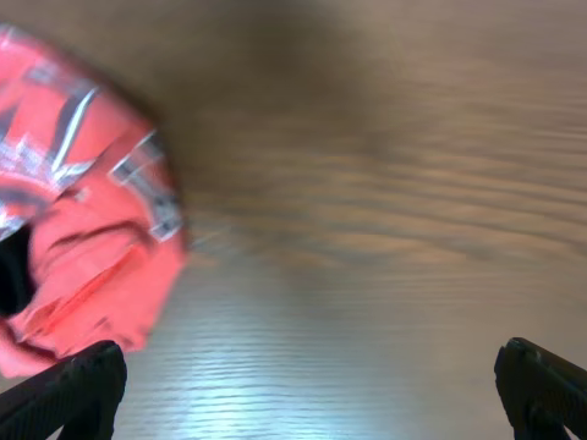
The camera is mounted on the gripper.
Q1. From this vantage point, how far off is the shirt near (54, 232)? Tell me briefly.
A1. Close to 197 mm.

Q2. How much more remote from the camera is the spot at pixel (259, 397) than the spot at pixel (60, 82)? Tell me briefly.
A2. by 36 mm

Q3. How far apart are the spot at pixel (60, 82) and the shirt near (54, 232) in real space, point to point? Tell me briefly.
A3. The distance is about 77 mm.

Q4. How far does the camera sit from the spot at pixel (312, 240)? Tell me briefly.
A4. 249 mm or so.

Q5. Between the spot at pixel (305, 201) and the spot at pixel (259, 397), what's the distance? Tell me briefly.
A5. It comes to 124 mm.

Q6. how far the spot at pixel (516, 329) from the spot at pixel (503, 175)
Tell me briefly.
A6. Roughly 106 mm in a straight line.

